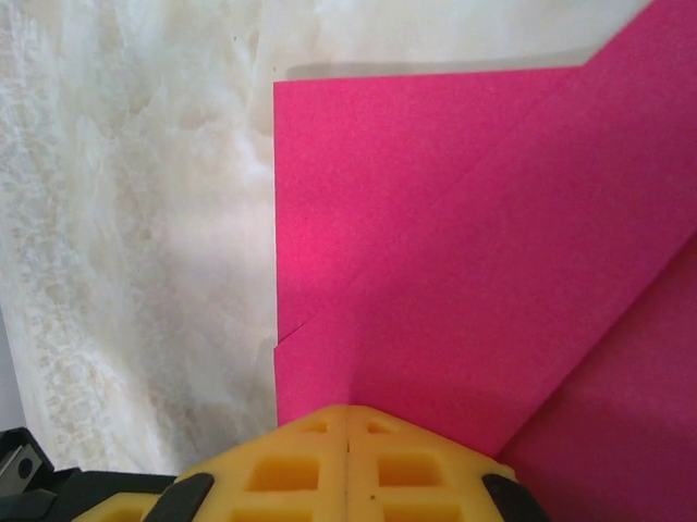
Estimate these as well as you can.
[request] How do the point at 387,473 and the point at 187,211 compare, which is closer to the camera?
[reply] the point at 387,473
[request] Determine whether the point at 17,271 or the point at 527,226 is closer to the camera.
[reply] the point at 527,226
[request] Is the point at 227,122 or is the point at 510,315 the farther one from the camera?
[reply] the point at 227,122
